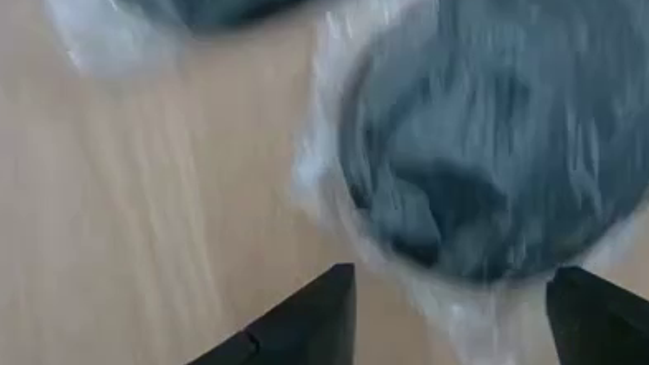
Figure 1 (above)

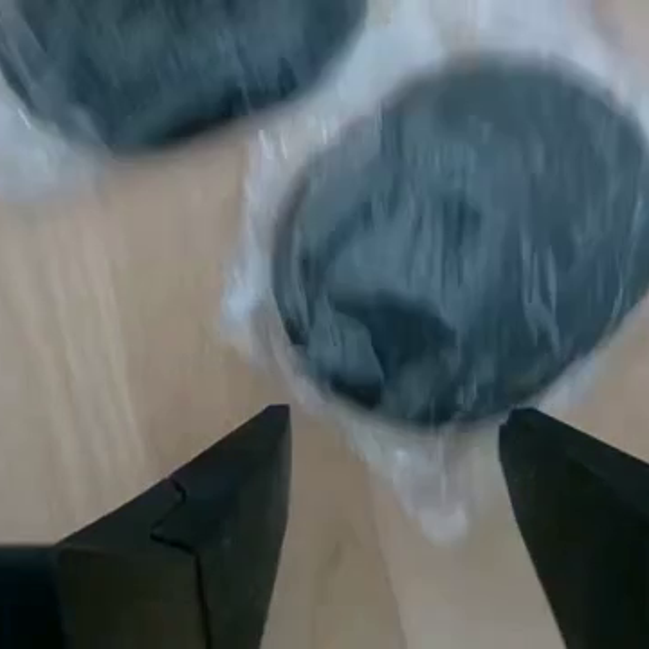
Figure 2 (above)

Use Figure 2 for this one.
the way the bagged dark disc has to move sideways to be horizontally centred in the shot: left.
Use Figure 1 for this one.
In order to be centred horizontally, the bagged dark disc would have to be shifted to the left.
